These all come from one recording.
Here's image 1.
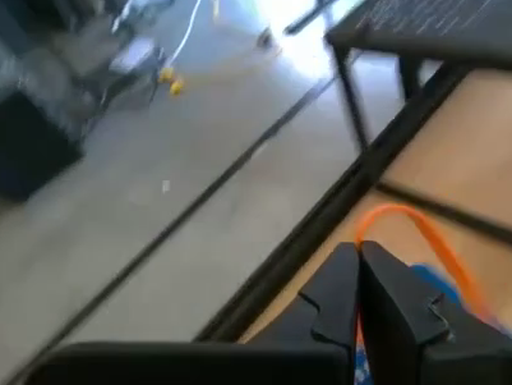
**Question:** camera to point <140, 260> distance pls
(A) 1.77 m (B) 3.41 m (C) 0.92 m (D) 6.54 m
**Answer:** A

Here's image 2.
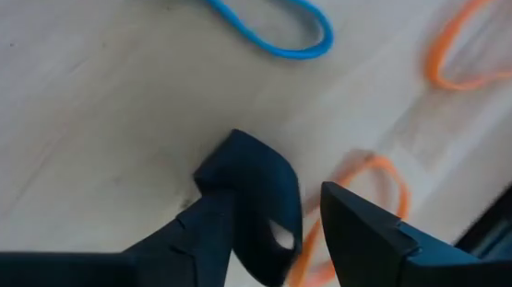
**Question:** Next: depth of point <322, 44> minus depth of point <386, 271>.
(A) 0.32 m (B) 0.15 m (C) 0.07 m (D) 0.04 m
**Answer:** D

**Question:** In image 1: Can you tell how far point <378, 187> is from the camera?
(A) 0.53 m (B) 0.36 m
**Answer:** B

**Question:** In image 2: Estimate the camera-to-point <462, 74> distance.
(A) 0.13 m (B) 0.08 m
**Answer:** A

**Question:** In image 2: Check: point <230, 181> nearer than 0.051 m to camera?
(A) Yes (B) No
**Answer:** B

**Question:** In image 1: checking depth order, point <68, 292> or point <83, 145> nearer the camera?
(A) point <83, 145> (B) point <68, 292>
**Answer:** B

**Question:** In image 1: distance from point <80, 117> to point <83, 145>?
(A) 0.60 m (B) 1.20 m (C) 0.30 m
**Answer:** C

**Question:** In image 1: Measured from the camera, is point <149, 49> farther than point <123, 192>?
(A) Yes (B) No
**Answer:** A

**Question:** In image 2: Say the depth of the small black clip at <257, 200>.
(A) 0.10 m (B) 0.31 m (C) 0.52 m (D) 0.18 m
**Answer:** A

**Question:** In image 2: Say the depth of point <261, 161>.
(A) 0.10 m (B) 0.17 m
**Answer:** A

